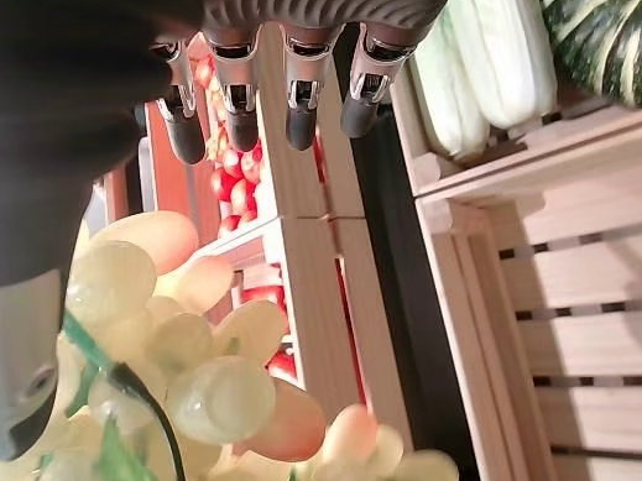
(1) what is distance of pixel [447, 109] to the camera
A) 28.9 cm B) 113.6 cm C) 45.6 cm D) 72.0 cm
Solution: C)
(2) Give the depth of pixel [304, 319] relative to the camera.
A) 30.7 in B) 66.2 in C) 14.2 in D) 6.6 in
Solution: C)
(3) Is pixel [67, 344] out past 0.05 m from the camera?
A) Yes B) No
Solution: A)
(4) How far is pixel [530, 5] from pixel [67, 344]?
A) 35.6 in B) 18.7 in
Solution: B)
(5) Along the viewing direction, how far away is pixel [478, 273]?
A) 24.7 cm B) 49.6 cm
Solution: B)
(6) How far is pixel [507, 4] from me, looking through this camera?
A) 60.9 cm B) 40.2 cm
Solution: B)
